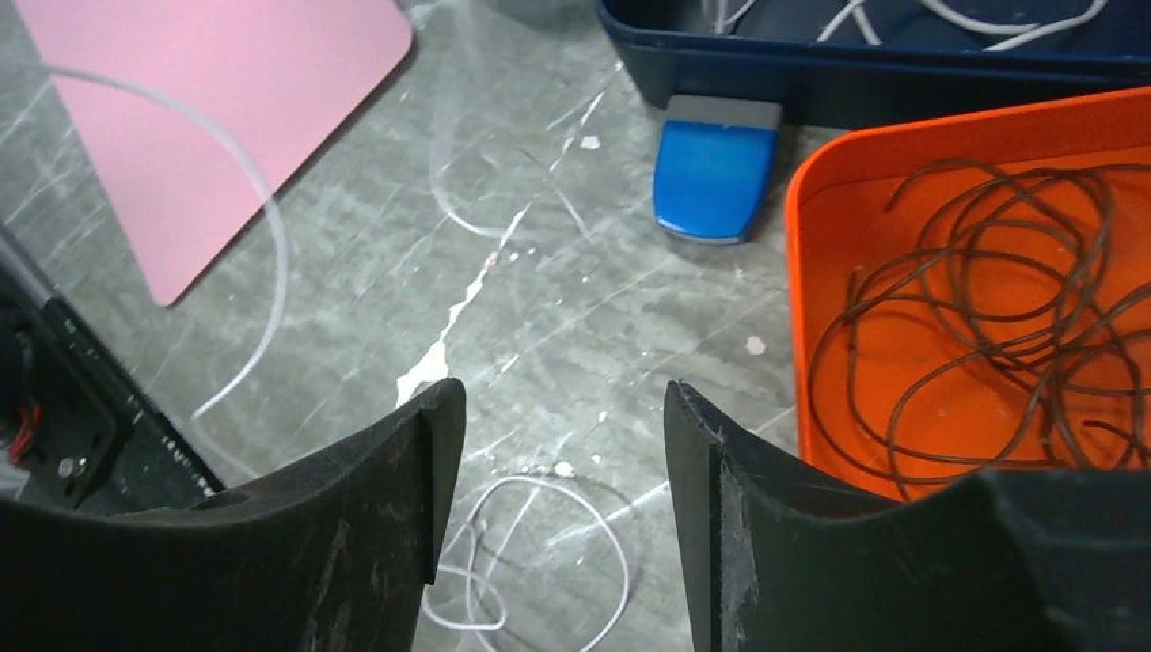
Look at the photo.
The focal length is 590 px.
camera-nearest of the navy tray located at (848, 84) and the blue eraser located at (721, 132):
the navy tray
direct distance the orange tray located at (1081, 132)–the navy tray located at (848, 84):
66 millimetres
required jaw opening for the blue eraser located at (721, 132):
42 millimetres
